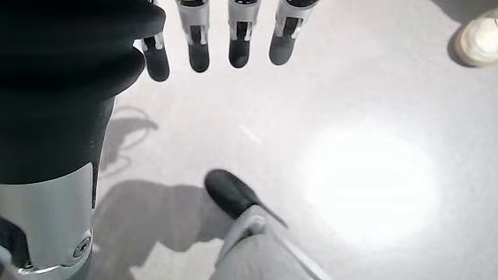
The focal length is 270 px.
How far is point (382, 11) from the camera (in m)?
0.575
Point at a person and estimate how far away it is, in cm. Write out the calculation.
Location: (481, 40)
Edge pixels: (478, 16), (478, 66)
Size in the image = 66 - 16 = 50 px
Real size ~ 9.5 cm
Distance = focal length * real size / size in the image = 270 * 9.5 / 50 = 51.3 cm
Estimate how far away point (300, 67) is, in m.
0.578
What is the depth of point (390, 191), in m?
0.505
